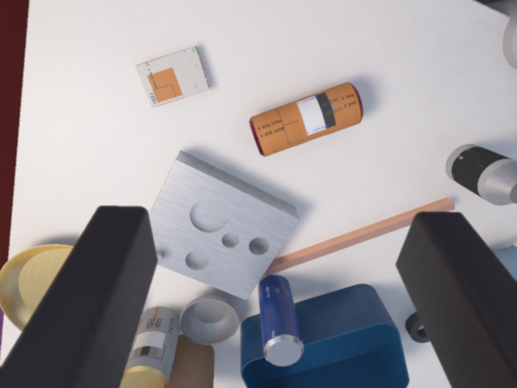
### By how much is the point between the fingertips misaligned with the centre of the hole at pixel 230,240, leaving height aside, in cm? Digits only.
19.4

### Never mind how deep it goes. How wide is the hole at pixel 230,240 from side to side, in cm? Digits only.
2.4

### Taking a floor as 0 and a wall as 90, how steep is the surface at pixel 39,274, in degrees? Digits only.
0

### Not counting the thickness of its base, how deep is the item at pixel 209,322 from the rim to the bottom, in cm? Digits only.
2.7

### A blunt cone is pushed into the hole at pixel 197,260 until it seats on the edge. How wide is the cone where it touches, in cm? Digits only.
3.3

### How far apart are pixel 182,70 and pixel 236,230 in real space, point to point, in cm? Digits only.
21.6

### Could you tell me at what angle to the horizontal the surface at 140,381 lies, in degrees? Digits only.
0

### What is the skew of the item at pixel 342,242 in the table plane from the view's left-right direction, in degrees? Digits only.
21

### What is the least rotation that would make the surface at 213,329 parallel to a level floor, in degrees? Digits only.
47

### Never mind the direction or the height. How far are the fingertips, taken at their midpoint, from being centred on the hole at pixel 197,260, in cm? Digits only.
23.6

